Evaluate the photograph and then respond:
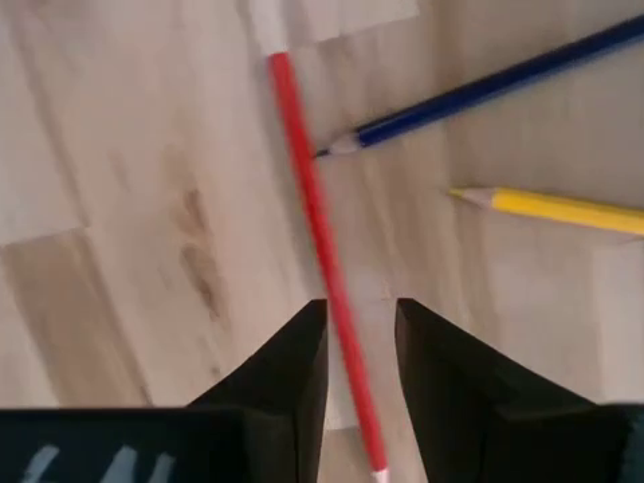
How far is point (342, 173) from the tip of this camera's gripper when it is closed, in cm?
6.2

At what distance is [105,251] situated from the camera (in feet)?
0.556

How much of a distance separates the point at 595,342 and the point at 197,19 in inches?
7.20

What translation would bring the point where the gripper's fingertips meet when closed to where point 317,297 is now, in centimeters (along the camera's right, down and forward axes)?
(-1.3, 0.3, 5.6)

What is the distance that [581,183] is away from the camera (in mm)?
147

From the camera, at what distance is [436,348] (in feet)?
0.253

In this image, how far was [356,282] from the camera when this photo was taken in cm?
16.3

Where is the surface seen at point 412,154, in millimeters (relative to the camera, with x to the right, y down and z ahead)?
(31, -30, 150)

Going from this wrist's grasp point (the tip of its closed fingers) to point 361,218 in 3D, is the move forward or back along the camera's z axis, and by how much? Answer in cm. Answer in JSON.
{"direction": "forward", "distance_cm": 4.8}

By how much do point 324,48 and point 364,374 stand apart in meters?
0.121

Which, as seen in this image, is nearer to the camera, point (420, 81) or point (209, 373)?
point (420, 81)

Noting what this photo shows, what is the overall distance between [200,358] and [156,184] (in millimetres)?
71

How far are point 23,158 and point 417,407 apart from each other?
6.54 inches

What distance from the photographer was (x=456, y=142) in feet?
0.487

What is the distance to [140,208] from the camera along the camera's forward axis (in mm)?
164

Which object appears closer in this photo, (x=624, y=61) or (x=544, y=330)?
(x=624, y=61)

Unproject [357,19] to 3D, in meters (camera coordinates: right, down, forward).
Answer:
(0.012, -0.073, 0.142)

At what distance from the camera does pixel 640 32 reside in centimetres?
13.4

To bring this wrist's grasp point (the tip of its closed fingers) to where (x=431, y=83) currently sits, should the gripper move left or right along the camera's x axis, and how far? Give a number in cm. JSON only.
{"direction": "right", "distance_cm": 2.5}

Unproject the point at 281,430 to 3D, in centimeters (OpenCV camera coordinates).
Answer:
(-0.4, 2.0, 4.5)

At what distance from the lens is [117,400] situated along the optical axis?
0.604ft

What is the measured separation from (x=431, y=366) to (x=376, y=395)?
3.97 inches

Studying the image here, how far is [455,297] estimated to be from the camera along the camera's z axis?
0.160m
